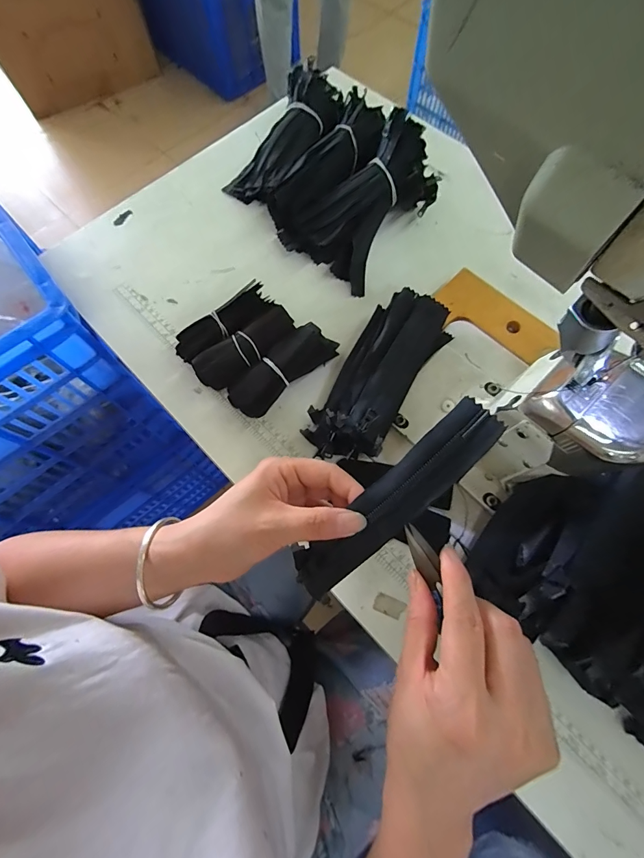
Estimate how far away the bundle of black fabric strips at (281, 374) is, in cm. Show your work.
Opposite edges: (235, 408), (324, 336)
Physical span ~ 12.3 cm
Apparent span = sqrt((324 - 235)**2 + (408 - 336)**2) = 114 px
Focal length ~ 370 px
Distance = focal length * physical span / apparent span = 370 * 12.3 / 114 = 39.9 cm
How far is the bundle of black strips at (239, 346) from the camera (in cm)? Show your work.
Opposite edges: (199, 380), (292, 318)
Physical span ~ 12.3 cm
Apparent span = sqrt((292 - 199)**2 + (380 - 318)**2) = 112 px
Distance = focal length * physical span / apparent span = 370 * 12.3 / 112 = 40.6 cm
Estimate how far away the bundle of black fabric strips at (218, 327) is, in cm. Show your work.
Opposite edges: (176, 354), (262, 294)
Physical span ~ 11.6 cm
Apparent span = sqrt((262 - 176)**2 + (354 - 294)**2) = 105 px
Distance = focal length * physical span / apparent span = 370 * 11.6 / 105 = 40.9 cm
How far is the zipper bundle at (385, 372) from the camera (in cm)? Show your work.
Opposite edges: (425, 295), (322, 458)
Physical span ~ 19.8 cm
Apparent span = sqrt((425 - 322)**2 + (458 - 295)**2) = 193 px
Distance = focal length * physical span / apparent span = 370 * 19.8 / 193 = 38.0 cm
